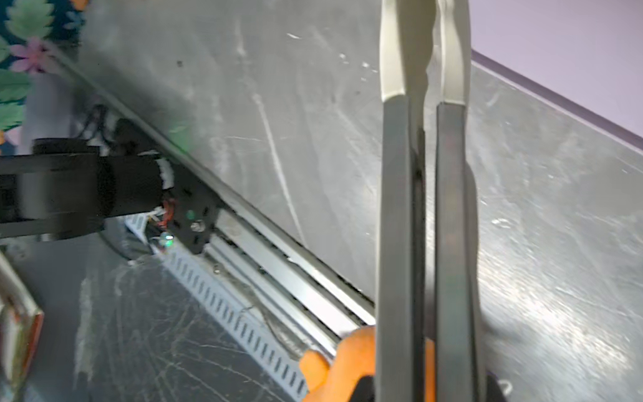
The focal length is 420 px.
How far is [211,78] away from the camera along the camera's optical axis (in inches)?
19.93

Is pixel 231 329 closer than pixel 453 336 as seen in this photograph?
No

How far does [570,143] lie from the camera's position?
0.273 m

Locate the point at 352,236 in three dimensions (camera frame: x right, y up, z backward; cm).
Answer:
(3.4, -3.0, -40.7)

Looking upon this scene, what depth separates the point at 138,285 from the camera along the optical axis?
0.618 metres

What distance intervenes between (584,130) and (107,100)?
0.593m

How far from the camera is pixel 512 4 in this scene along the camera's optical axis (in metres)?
0.283

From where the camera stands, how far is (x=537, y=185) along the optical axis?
0.956 feet

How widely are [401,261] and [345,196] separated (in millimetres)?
318

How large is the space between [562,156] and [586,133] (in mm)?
23

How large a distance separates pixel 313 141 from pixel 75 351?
51.0 cm

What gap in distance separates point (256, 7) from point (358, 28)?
0.432 ft

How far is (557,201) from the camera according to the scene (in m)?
0.284

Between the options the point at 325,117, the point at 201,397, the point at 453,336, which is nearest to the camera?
the point at 453,336

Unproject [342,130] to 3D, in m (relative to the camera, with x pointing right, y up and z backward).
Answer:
(0.023, 0.063, -0.400)

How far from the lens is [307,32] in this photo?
413 mm

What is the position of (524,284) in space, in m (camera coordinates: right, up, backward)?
(0.158, -0.062, -0.308)

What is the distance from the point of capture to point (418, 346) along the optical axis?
0.087 meters

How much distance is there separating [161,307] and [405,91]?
552 mm

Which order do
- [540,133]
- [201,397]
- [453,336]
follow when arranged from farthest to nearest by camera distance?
[201,397] > [540,133] > [453,336]

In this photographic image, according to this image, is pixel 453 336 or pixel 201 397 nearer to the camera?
pixel 453 336

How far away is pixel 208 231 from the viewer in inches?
20.60

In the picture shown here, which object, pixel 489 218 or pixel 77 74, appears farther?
pixel 77 74
